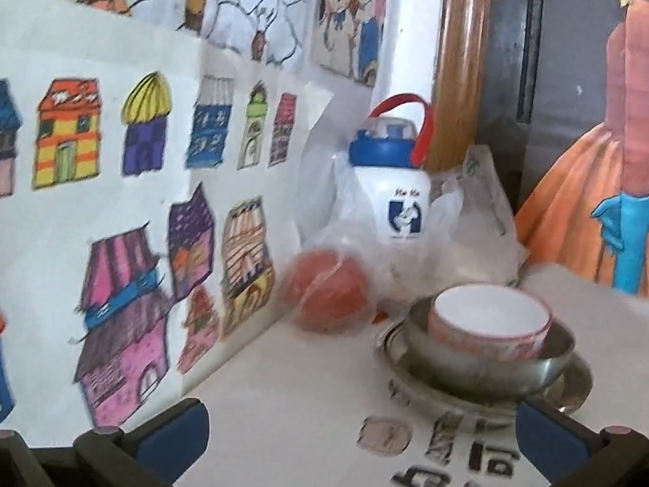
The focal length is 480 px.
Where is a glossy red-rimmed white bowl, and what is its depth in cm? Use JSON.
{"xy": [478, 319], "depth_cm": 32.2}
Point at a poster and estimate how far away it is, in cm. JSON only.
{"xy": [51, 281], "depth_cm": 18.2}
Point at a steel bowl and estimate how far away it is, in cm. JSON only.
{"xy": [457, 370], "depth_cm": 29.6}
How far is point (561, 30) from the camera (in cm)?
79.1
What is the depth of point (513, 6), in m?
0.800
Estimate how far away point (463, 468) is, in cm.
26.9
